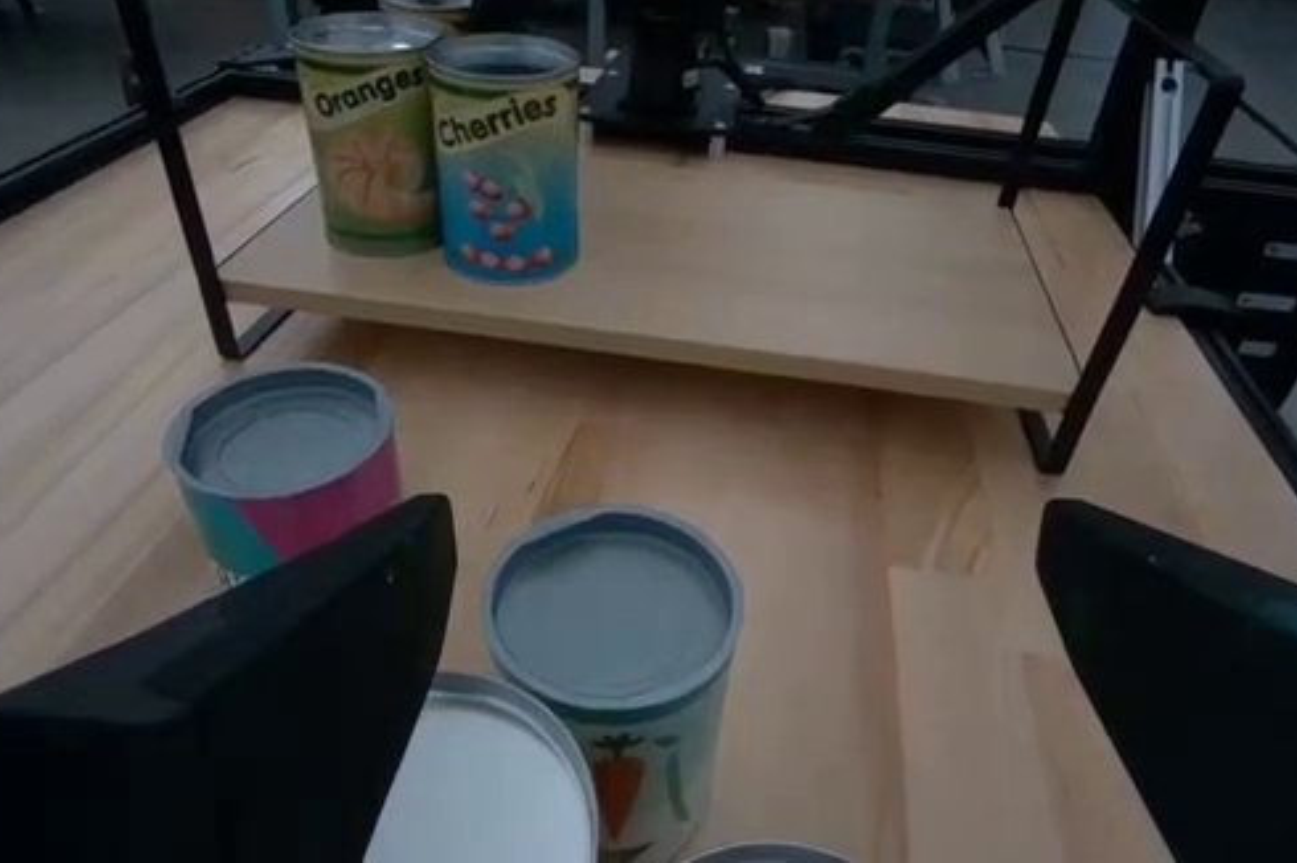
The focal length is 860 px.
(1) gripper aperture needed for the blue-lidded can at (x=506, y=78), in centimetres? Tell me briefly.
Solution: About 6.2 centimeters across.
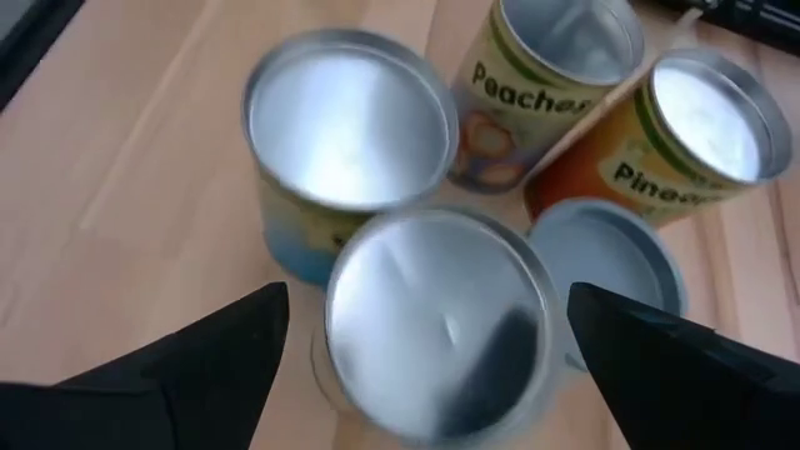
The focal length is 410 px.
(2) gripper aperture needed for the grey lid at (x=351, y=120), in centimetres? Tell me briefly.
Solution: About 6.8 centimeters across.
